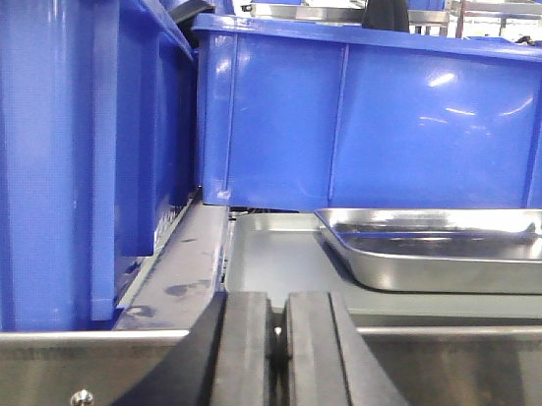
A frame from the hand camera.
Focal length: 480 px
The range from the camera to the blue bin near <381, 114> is 444 millimeters.
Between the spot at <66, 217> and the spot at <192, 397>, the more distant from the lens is the spot at <66, 217>.
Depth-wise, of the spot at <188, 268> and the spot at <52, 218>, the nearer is the spot at <52, 218>.
